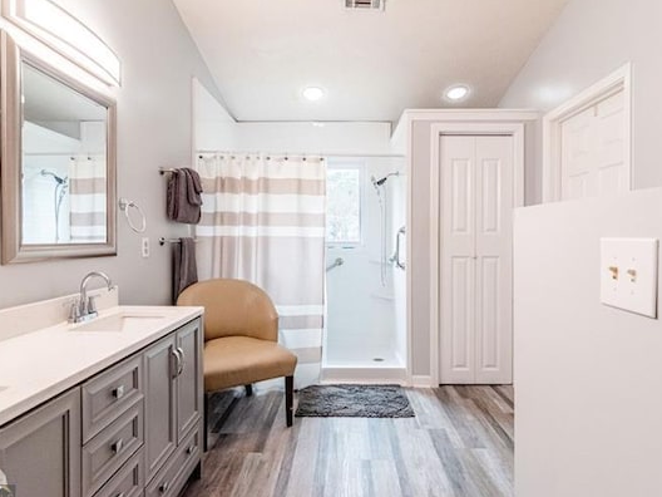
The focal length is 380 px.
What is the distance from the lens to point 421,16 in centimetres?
255

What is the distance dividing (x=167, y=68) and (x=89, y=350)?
189 centimetres

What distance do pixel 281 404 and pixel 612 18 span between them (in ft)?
9.93

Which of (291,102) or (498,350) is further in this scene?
(291,102)

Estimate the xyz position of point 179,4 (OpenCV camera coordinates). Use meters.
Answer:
(-0.97, -1.58, 2.48)

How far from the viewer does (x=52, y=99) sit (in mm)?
1470

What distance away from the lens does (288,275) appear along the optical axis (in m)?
2.87

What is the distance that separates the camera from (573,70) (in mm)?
2367

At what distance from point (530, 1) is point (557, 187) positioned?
123 cm

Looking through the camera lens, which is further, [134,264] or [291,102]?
[291,102]

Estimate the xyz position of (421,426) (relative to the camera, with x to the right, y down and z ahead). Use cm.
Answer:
(56, 108, 234)

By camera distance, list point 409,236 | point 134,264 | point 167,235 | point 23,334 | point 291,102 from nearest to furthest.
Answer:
point 23,334 < point 134,264 < point 167,235 < point 409,236 < point 291,102

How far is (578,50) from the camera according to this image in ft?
7.58

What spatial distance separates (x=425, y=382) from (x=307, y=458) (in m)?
1.23

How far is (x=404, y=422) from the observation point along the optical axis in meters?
2.38

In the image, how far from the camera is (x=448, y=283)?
2.93 metres

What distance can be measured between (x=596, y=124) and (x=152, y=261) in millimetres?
2762

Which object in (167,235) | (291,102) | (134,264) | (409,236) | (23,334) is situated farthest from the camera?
(291,102)

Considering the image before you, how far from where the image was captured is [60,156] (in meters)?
1.52

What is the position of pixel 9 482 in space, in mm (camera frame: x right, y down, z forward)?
(-657, 478, 806)

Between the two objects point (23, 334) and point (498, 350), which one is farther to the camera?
point (498, 350)

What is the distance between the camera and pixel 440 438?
2.19m

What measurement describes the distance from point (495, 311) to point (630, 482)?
2.43m
